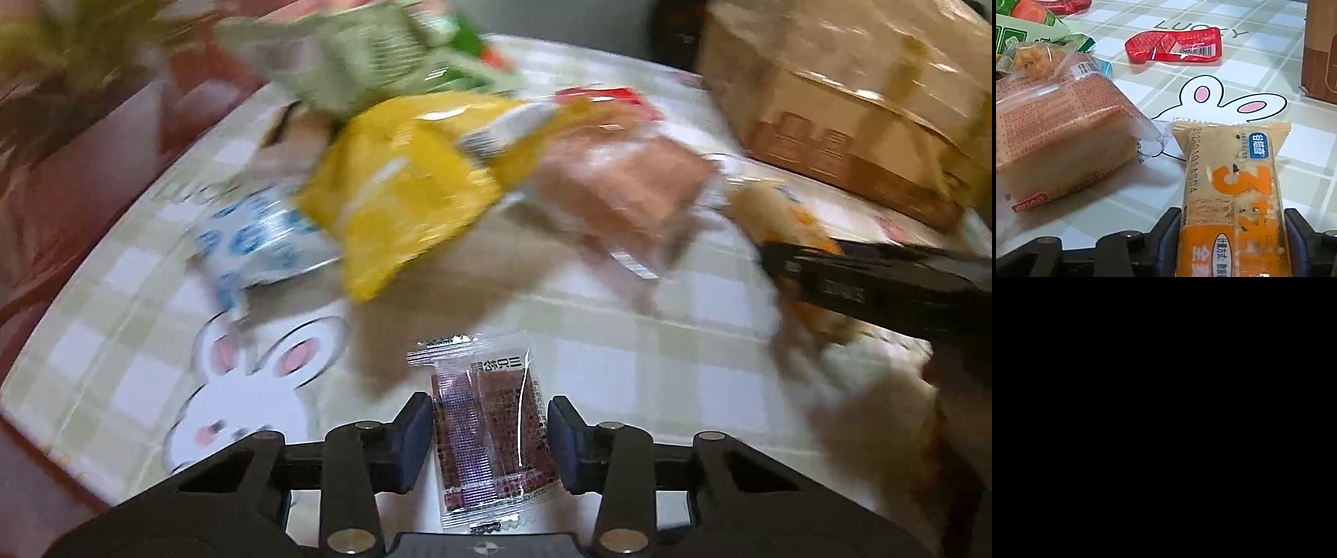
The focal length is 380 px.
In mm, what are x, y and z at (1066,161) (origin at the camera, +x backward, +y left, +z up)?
(-184, 50, -12)

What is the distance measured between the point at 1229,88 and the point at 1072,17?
24.2 cm

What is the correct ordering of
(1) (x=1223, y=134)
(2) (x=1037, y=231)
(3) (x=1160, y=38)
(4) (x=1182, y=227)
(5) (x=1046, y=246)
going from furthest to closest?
(3) (x=1160, y=38), (2) (x=1037, y=231), (1) (x=1223, y=134), (4) (x=1182, y=227), (5) (x=1046, y=246)

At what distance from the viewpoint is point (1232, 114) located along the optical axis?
239 millimetres

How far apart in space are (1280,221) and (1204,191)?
0.029m

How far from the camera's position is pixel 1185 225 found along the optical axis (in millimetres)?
124

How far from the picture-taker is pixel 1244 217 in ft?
0.404

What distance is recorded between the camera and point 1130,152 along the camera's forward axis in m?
0.201

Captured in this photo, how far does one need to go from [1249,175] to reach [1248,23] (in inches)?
10.11

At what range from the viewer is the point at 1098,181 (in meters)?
0.205

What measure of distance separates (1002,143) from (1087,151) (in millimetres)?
43

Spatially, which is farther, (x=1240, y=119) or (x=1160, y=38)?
(x=1160, y=38)

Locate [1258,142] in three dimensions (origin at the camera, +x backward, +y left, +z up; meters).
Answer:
(-0.151, -0.037, -0.002)

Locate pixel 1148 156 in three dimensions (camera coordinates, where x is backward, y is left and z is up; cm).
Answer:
(-21.6, 1.0, -1.0)

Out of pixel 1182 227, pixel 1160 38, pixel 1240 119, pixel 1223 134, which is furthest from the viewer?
pixel 1160 38

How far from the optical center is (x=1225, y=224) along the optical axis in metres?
0.122

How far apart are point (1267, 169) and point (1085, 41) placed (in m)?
0.233

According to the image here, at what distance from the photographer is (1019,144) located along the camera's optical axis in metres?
0.174

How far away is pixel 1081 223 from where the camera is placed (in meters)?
0.183

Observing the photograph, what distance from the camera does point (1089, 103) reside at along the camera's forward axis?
0.187 meters

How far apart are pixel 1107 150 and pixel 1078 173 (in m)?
0.019

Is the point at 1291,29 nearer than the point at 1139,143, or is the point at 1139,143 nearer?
the point at 1139,143

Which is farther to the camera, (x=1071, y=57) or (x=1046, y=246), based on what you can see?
(x=1071, y=57)
